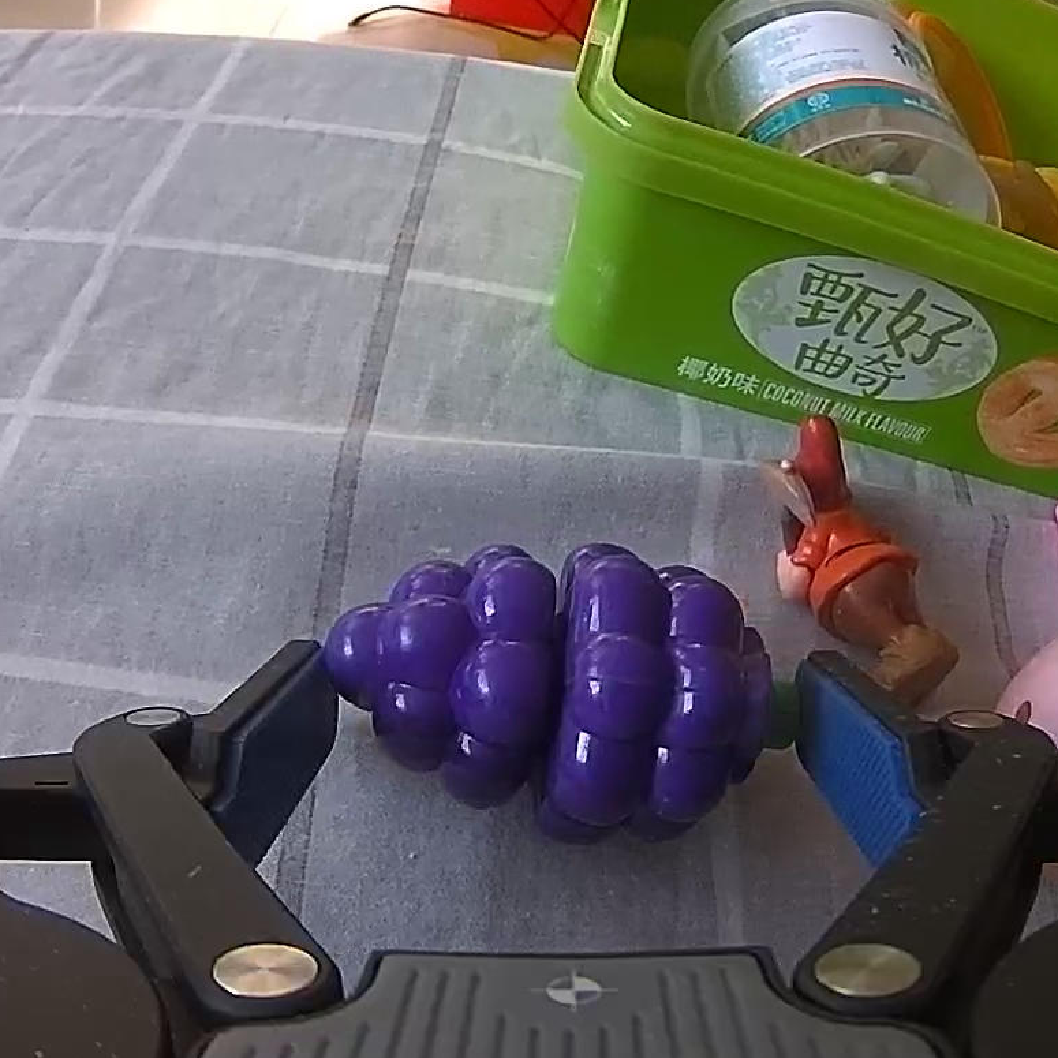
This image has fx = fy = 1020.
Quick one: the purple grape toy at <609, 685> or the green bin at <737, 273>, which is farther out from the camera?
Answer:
green bin
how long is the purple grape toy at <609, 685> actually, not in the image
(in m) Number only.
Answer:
0.060
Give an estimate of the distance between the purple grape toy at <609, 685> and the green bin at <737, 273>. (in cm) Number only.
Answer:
10.6
